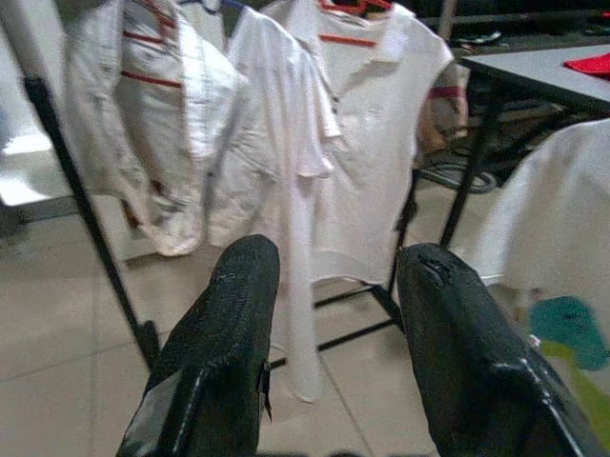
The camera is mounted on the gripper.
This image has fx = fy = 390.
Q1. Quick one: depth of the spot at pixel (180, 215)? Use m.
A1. 0.64 metres

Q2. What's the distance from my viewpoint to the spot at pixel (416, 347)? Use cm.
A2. 9 centimetres

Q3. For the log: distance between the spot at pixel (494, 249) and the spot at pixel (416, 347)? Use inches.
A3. 17 inches

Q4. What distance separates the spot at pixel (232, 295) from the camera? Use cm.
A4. 7 centimetres

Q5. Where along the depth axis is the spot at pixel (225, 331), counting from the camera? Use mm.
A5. 64 millimetres

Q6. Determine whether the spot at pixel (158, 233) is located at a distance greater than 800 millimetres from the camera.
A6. no

